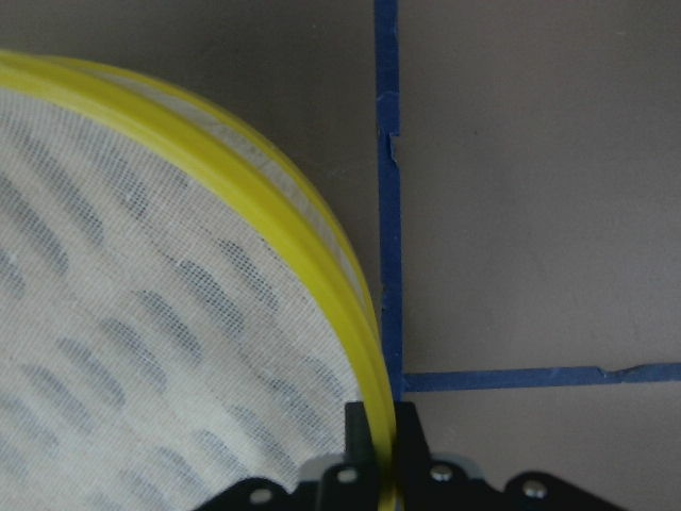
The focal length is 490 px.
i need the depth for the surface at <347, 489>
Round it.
The depth is 4 in.
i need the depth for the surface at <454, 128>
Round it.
The depth is 9 in.
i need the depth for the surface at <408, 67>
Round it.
The depth is 8 in.
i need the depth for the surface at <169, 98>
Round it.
The depth is 5 in.
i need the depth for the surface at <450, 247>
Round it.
The depth is 9 in.
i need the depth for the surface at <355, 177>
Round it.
The depth is 9 in.
